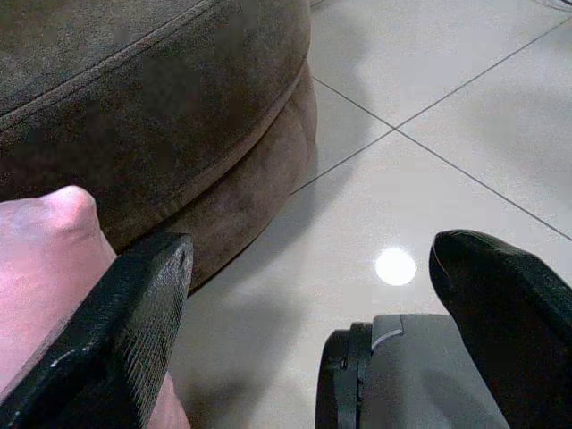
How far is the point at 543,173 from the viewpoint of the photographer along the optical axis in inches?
19.91

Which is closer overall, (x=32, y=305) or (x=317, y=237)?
(x=32, y=305)

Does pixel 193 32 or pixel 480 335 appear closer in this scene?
pixel 480 335

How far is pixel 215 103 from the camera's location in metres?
0.333

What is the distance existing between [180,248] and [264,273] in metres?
0.428

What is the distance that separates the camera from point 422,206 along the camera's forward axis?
519 mm

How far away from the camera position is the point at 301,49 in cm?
45.2

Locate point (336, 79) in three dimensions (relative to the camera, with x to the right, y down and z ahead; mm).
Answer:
(114, -283, 757)

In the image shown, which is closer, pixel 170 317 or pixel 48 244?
pixel 170 317

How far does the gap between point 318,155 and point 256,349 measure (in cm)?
34.0

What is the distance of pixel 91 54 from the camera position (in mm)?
244

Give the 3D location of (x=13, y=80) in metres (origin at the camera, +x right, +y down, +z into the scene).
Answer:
(-0.167, -0.083, 0.226)

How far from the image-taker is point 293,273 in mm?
502

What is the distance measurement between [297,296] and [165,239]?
0.405 meters

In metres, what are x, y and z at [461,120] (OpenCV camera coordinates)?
(0.304, -0.159, 0.608)

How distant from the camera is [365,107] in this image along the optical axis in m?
0.685

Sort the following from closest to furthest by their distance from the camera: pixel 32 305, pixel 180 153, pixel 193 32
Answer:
pixel 32 305, pixel 193 32, pixel 180 153

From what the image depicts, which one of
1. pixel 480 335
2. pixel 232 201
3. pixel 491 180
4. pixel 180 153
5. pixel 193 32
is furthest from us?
pixel 491 180

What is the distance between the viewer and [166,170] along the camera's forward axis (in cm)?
32.9

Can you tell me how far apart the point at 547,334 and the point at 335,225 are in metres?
0.471

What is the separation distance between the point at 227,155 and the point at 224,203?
6.7 centimetres

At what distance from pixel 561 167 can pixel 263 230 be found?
0.436 meters

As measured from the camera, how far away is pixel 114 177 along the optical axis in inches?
11.70
